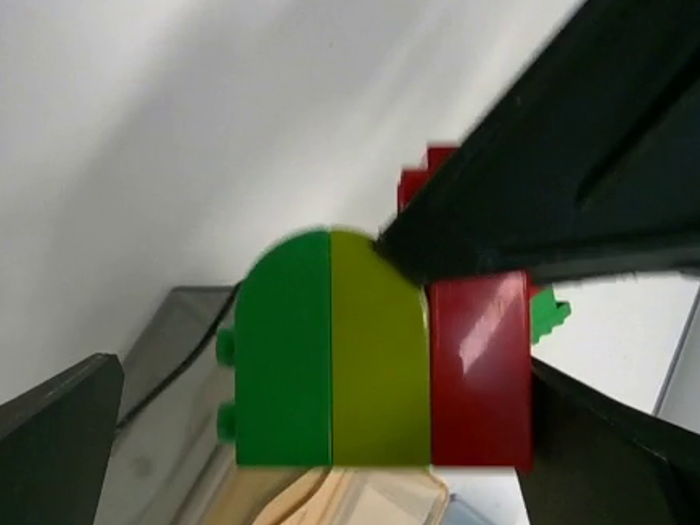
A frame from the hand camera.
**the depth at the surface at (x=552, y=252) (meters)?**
0.113 meters

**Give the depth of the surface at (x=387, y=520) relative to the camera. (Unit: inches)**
14.8 inches

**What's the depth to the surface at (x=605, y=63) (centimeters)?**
11.1 centimeters

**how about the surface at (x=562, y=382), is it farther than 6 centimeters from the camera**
yep

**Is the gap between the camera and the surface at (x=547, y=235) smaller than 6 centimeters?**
nope

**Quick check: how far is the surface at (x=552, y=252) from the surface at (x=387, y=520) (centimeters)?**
30.6 centimeters

